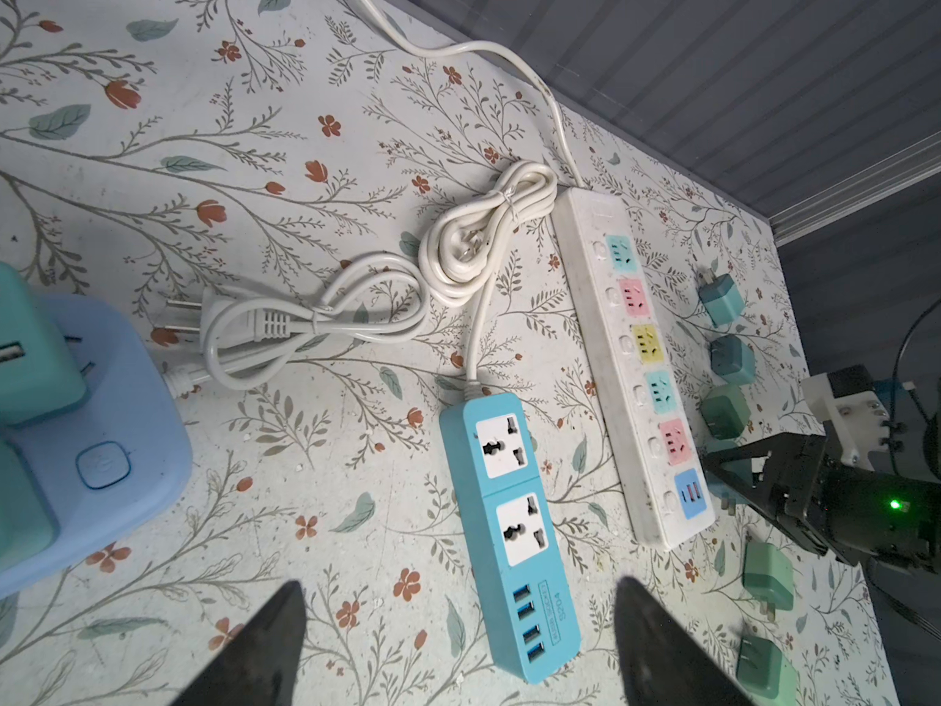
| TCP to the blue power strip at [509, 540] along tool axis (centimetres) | 12.0 |
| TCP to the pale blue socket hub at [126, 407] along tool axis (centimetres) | 8.9 |
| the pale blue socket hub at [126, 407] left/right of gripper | left |
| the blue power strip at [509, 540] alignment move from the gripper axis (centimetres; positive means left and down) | -3.3, 11.5 |
